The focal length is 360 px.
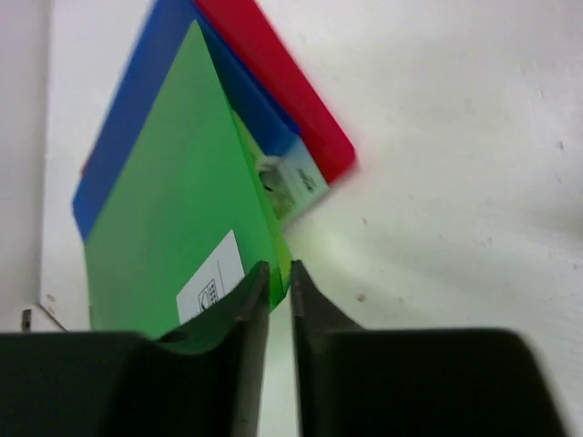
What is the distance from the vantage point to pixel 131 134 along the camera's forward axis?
33.1cm

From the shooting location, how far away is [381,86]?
20.5 centimetres

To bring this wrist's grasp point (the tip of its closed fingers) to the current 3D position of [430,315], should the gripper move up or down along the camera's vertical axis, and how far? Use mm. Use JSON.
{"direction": "down", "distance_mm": 32}

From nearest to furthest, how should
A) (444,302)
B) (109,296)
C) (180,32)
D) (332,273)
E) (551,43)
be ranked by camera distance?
(551,43), (444,302), (332,273), (180,32), (109,296)

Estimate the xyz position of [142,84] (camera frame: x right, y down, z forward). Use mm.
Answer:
(-137, -124, 324)

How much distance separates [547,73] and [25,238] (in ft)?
2.125

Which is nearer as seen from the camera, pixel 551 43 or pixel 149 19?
pixel 551 43

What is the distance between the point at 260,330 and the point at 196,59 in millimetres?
221

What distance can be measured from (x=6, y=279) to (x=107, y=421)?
2.144 feet

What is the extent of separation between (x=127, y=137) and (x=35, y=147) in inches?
11.27

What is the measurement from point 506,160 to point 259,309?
139 millimetres

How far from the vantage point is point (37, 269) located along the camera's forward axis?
555 mm

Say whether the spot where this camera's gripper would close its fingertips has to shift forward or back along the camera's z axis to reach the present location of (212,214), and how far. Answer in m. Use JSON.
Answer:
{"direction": "forward", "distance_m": 0.060}

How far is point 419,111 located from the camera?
19.3 cm

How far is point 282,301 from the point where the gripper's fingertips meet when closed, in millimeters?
117

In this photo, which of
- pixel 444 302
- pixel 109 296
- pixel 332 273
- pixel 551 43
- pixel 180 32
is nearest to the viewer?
pixel 551 43

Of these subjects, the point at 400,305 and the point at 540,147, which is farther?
the point at 400,305

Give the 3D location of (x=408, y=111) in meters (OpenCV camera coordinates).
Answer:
(0.063, -0.060, 0.197)

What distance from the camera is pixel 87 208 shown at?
1.310 ft

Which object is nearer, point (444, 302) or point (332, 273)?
point (444, 302)

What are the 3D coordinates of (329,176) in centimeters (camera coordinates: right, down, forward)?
(2.2, -2.7, 22.0)

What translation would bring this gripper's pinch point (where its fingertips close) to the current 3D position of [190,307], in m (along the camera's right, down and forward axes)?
(-0.055, 0.032, 0.063)

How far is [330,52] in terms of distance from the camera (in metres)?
0.224

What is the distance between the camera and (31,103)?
0.505m

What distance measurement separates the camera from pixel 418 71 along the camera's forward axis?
7.57 inches

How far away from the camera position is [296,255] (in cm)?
24.9

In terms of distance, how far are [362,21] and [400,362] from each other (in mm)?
223
